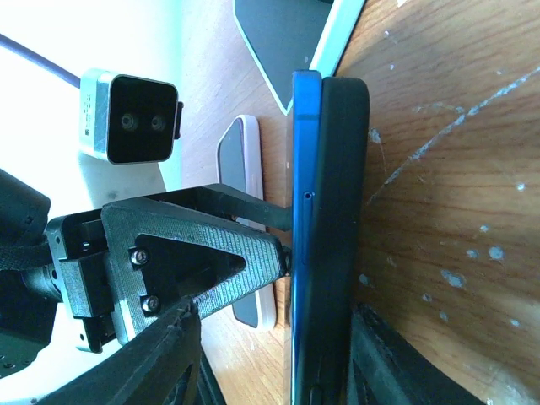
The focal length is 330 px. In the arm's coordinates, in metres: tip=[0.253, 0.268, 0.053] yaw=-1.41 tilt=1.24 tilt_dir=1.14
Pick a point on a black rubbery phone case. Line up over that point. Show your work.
Black rubbery phone case: pixel (323, 359)
Going straight down, the gripper lands at: (400, 298)
Error right in the image ≈ 0.012 m, ignoring height (the point only appears left of the landing spot because of the viewpoint)
Error up in the image ≈ -0.010 m
Image right, in the arm's axes = (cos(yaw), sin(yaw)) = (cos(-1.41), sin(-1.41)) = (0.160, -0.987)
Image up, in the arm's axes = (-sin(yaw), cos(yaw)) = (0.987, 0.160)
Move = error right × image right + error up × image up = 0.012 × (0.160, -0.987) + (-0.010) × (0.987, 0.160) = (-0.008, -0.013) m
Goal = tip + move = (0.253, 0.268) + (-0.008, -0.013) = (0.245, 0.255) m
Distance to move = √((-0.008)² + (-0.013)²) = 0.015 m
Lined up before the move (within 0.02 m)? 0.015 < 0.02, so yes
